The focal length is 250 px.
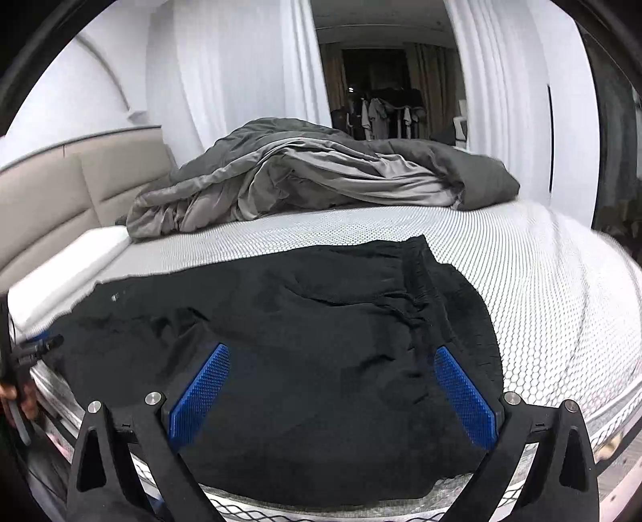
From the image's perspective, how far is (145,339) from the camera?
261 mm

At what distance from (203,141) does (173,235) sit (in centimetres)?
159.0

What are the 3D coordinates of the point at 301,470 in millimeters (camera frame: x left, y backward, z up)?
(18, -129, -136)

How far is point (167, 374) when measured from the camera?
20.9cm

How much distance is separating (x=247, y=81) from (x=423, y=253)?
216.9 centimetres

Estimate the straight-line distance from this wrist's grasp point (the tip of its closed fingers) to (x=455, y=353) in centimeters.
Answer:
6.5

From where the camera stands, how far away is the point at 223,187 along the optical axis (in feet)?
2.69

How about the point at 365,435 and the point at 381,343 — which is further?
the point at 381,343

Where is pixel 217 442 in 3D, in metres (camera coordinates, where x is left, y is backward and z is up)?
(0.087, -0.146, -0.134)

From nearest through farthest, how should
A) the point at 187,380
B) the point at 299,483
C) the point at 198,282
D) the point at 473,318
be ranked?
the point at 187,380 → the point at 299,483 → the point at 473,318 → the point at 198,282

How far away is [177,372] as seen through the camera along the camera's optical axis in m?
0.21

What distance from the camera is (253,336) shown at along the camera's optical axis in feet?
0.85

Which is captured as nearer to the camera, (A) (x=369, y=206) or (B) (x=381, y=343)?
(B) (x=381, y=343)

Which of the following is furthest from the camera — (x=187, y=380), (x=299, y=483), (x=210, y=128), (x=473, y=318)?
(x=210, y=128)

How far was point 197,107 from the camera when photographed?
167.3cm

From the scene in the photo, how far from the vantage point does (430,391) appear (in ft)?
0.56

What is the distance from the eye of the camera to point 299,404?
0.18 metres

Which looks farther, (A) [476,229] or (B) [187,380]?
(A) [476,229]

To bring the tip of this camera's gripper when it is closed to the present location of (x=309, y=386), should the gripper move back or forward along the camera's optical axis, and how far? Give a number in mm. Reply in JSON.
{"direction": "forward", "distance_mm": 67}

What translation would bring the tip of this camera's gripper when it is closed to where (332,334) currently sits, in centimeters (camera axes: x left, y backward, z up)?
(-0.4, -12.2, -2.8)

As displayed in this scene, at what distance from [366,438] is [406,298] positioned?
174mm

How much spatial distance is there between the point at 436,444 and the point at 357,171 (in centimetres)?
76.8

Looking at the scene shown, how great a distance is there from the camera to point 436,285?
28.4 centimetres

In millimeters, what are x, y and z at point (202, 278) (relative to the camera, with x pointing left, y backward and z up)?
(251, -450, -14)

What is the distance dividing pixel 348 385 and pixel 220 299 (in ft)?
0.88

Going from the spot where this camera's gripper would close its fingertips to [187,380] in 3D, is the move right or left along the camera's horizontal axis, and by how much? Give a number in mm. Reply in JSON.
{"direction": "left", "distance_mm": 54}

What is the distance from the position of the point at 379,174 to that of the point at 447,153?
25.5 cm
